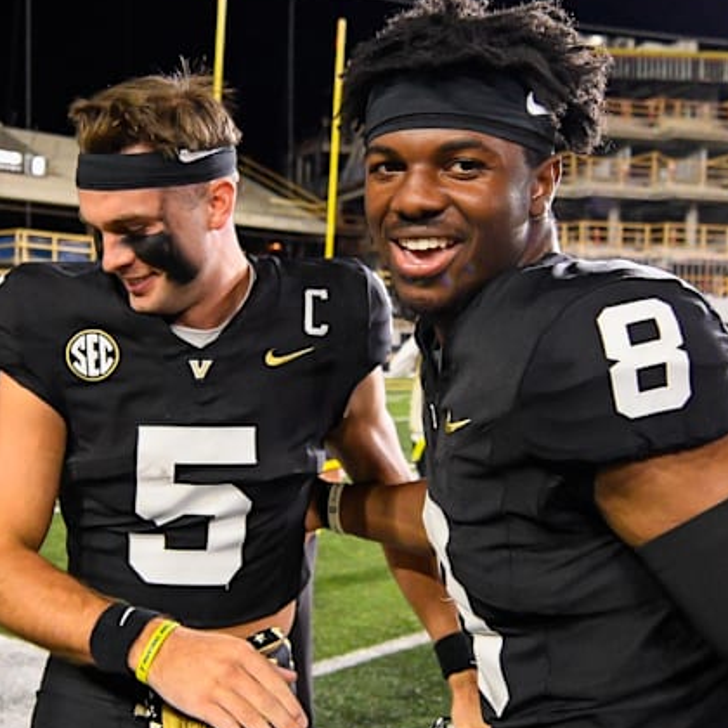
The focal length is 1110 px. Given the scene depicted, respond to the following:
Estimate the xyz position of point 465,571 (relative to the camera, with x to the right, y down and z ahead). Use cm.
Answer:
(12, 24, 129)

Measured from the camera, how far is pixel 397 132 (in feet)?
4.42

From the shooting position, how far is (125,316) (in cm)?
194

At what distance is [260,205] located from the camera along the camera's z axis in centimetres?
3341

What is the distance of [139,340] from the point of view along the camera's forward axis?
194 cm

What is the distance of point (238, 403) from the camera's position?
1.94 meters

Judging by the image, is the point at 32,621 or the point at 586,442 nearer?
the point at 586,442

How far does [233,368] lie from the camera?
1.96 meters

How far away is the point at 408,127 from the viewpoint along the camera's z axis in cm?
134

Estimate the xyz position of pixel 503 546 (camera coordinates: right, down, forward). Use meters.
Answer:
(0.16, 0.20, 1.23)

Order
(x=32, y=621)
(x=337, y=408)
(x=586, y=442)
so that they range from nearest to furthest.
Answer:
(x=586, y=442), (x=32, y=621), (x=337, y=408)

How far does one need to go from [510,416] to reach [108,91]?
1192 mm

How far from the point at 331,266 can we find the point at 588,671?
1.11 meters

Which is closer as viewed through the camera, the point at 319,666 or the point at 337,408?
the point at 337,408

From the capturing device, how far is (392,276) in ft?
4.50

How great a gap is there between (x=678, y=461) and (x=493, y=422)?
202mm

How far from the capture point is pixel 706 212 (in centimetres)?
4025

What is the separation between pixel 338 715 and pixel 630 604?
132 inches

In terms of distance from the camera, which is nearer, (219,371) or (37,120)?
(219,371)

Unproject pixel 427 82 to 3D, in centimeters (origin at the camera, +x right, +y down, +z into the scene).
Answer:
(8, -34, 135)

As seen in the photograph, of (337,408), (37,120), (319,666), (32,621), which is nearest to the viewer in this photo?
(32,621)

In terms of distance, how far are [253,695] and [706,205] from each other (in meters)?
40.9

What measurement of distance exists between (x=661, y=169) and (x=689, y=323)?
40172 millimetres
